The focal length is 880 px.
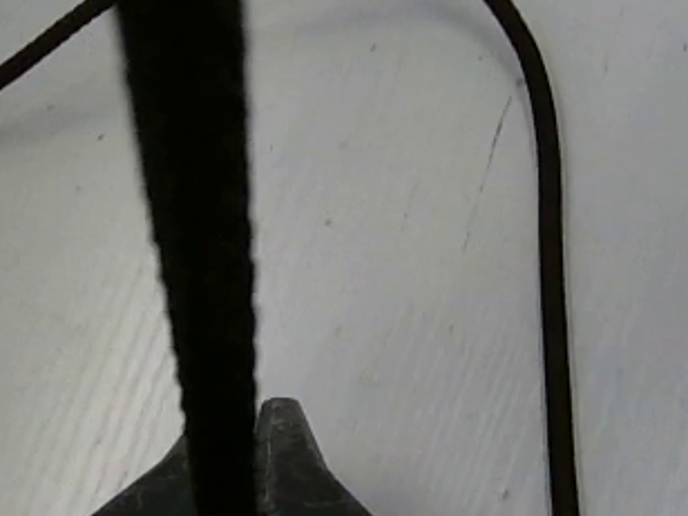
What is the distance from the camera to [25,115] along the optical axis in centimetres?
21.7

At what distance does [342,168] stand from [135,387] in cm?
6.6

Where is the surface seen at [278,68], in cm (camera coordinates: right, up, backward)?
(-1.6, 4.4, -21.0)

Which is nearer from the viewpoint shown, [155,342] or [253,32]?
[155,342]

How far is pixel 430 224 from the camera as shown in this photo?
0.613ft

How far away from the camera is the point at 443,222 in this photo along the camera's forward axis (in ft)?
0.61

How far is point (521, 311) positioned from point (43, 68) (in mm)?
135

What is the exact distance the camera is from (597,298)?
17.4 cm

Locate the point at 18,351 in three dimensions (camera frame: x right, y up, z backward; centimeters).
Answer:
(-7.3, -2.1, -19.1)

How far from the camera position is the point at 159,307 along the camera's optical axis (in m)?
0.19

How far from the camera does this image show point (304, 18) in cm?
21.4

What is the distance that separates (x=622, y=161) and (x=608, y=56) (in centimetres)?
2.6

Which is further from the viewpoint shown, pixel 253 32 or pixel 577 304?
pixel 253 32

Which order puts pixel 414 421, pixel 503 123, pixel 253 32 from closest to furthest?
1. pixel 414 421
2. pixel 503 123
3. pixel 253 32

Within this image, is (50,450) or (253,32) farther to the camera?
(253,32)

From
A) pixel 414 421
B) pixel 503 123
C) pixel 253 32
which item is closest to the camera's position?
pixel 414 421

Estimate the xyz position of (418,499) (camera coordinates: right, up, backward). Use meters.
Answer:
(0.014, -0.046, -0.164)

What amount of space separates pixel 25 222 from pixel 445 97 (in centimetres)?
10.1

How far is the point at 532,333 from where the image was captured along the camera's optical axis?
0.17m

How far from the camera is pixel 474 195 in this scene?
0.19 metres

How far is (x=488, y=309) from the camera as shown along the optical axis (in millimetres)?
177

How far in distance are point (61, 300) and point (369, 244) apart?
0.07 meters

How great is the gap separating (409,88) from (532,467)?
8.8 centimetres
